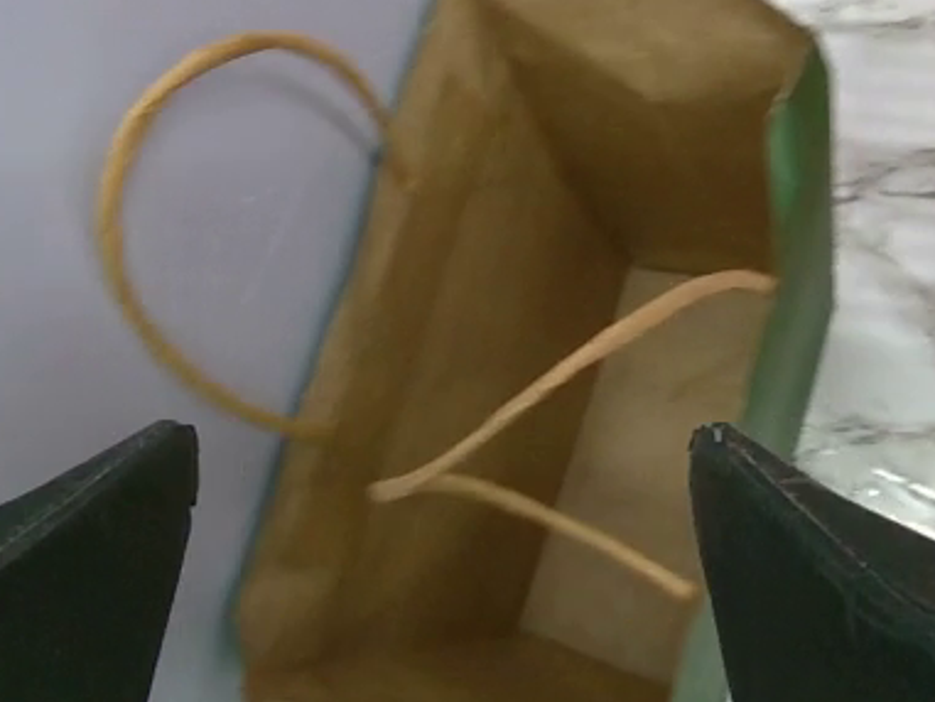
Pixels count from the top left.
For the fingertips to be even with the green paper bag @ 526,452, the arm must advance 14.9 cm.
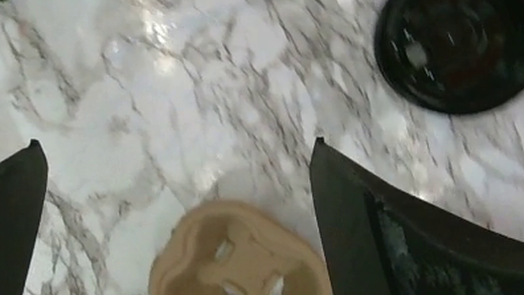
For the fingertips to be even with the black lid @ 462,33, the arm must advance 13.8 cm.
